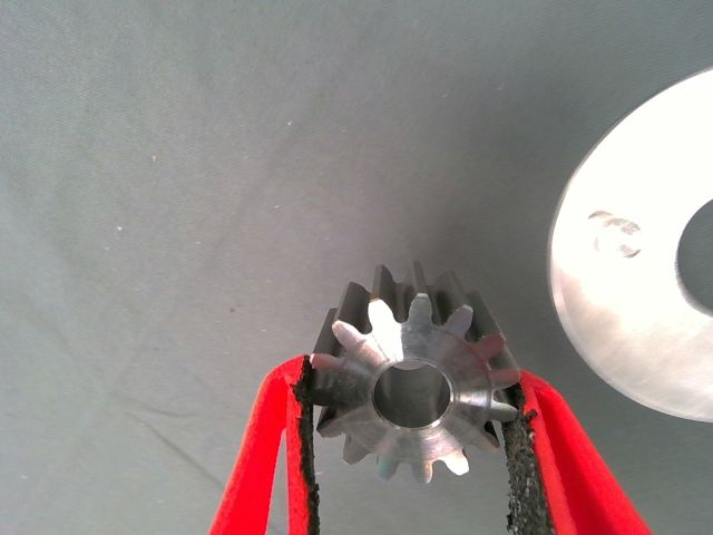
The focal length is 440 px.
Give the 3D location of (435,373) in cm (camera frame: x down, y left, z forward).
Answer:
(2.2, -1.5, 9.1)

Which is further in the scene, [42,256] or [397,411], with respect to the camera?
[42,256]

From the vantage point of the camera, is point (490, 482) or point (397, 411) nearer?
point (397, 411)

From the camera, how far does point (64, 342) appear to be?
0.731 feet

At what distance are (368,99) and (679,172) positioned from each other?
116 mm

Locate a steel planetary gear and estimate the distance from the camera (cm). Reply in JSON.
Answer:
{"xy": [413, 386], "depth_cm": 9.3}

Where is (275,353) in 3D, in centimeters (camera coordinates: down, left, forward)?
(3.9, 4.1, 20.4)

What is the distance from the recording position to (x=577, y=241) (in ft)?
0.529

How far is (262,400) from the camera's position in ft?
0.260

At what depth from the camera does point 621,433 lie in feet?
0.604

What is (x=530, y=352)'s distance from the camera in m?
0.183

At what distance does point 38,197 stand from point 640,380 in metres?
0.280

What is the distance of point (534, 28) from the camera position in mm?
157

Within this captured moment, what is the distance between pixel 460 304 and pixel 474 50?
0.402ft

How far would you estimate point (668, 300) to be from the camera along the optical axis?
0.162 meters

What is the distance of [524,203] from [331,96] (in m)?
0.088

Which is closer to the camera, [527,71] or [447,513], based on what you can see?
[527,71]

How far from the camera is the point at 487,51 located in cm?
16.1
